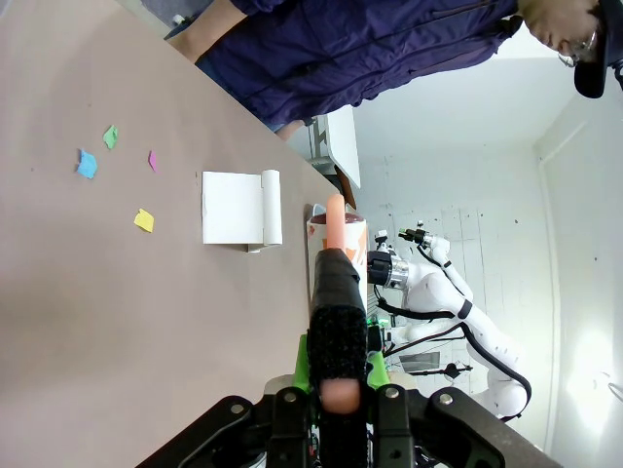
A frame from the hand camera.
Input: Depth estimate for the spot at pixel (328, 48), please.
Output: 62 centimetres, roughly.
Input: Depth estimate for the spot at pixel (480, 101), please.
Output: 279 centimetres, roughly.
Input: Depth estimate for the spot at pixel (432, 182), please.
Output: 379 centimetres, roughly.
Input: Depth estimate for the spot at pixel (577, 144), please.
Output: 248 centimetres, roughly.
